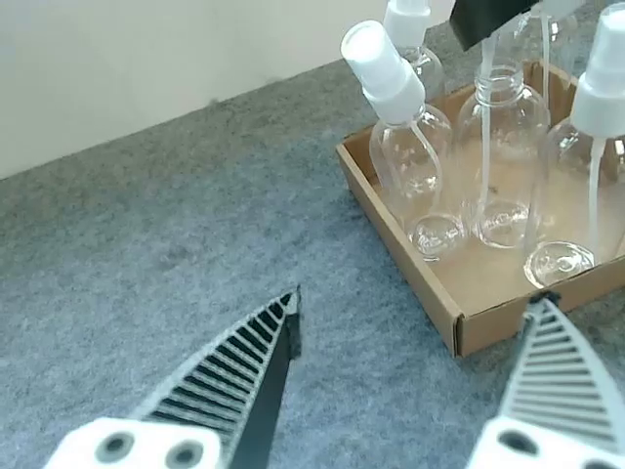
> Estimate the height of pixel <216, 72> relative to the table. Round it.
It's 1 in up.
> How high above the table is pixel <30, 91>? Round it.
It's 3 in up.
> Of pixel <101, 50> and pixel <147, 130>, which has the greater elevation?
Pixel <101, 50> is higher.
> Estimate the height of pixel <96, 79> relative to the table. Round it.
It's 2 in up.
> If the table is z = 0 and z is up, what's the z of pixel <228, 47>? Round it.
It's 2 in up.
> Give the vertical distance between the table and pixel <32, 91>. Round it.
Its height is 3 in.
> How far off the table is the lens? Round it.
The camera is at 9 in.
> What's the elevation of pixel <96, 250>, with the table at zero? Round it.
Its height is 0 in.
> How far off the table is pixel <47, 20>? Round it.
Its height is 5 in.
